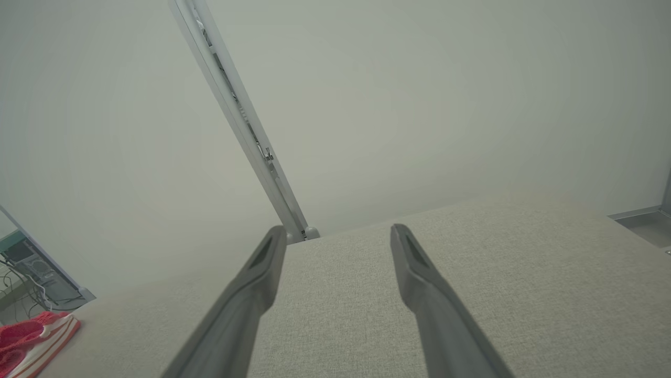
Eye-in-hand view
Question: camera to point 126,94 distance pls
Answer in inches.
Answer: 25.0 in

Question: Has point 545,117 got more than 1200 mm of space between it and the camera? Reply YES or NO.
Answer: NO

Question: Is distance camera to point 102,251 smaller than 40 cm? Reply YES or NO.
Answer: NO

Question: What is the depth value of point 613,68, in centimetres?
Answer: 49.6 cm

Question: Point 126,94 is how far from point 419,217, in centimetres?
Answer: 75.9 cm

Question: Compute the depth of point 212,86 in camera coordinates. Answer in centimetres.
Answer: 61.0 cm

